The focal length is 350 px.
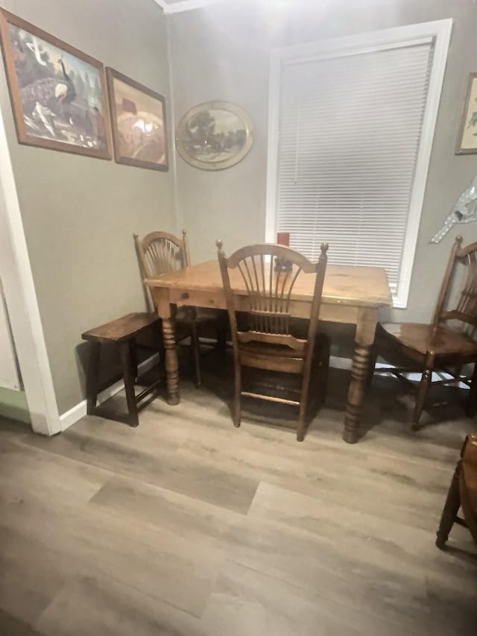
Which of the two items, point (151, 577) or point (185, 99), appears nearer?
point (151, 577)

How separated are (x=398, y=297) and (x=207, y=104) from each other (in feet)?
6.55

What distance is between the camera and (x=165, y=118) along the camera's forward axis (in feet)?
8.54

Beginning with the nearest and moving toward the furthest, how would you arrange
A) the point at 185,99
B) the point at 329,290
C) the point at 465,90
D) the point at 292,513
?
the point at 292,513 < the point at 329,290 < the point at 465,90 < the point at 185,99

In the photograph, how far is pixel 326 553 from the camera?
127 centimetres

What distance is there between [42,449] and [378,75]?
2982 millimetres

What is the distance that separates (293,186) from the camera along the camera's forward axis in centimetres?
259

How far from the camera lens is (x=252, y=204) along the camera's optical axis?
2.69 metres

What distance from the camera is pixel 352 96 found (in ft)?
7.59

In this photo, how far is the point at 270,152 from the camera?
255 cm

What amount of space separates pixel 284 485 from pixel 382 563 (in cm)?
47

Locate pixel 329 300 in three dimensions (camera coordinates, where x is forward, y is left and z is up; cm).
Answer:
(161, -43, 8)

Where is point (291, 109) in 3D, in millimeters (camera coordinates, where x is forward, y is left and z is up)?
(2473, -380, 1483)

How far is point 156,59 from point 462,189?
7.34ft

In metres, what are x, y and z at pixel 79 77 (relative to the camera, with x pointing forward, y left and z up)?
(1.80, 0.83, 1.25)

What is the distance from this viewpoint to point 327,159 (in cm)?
246

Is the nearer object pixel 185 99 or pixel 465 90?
pixel 465 90

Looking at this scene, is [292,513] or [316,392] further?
[316,392]

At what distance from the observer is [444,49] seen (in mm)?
2029

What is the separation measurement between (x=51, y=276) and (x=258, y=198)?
1.60m

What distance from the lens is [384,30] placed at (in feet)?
6.97

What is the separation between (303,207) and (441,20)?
4.18 feet

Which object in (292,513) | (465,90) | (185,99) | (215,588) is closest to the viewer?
(215,588)
